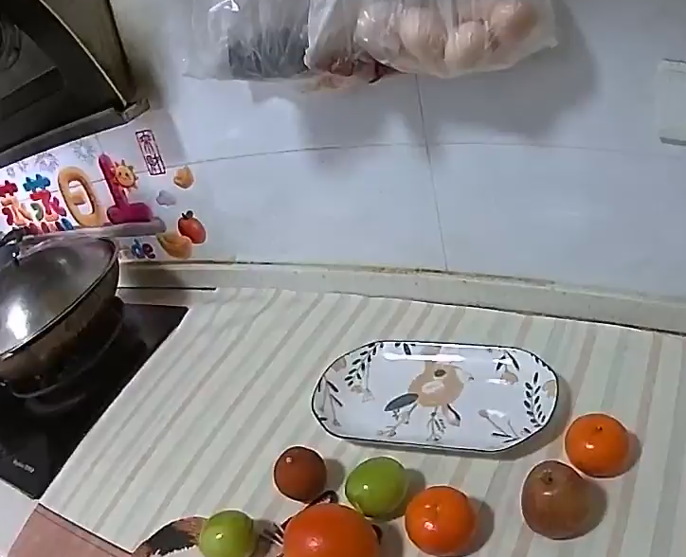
Looking at the surface at [320, 170] and the surface at [452, 544], the camera sits closer to the surface at [452, 544].
The surface at [514, 44] appears at a camera distance of 51 cm.
Of the surface at [400, 441] and the surface at [506, 544], the one in front from the camera's view is the surface at [506, 544].
